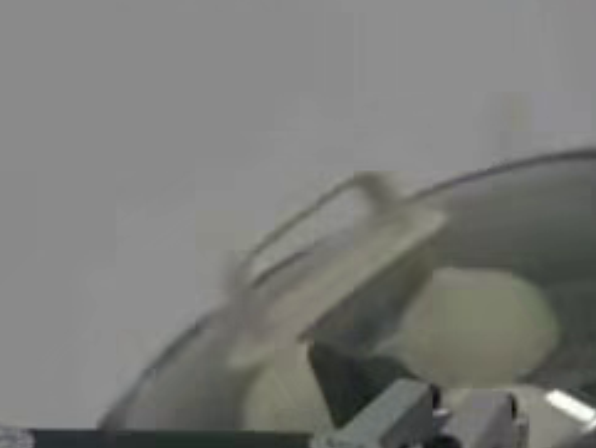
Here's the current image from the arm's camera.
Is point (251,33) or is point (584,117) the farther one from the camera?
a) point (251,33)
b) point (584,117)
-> b
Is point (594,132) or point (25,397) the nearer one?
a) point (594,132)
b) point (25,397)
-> b
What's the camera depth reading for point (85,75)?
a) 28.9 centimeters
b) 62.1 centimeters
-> b
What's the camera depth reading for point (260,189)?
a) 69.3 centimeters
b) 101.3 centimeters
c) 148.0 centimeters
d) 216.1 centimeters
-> a
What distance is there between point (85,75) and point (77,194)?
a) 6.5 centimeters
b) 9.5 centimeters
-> b
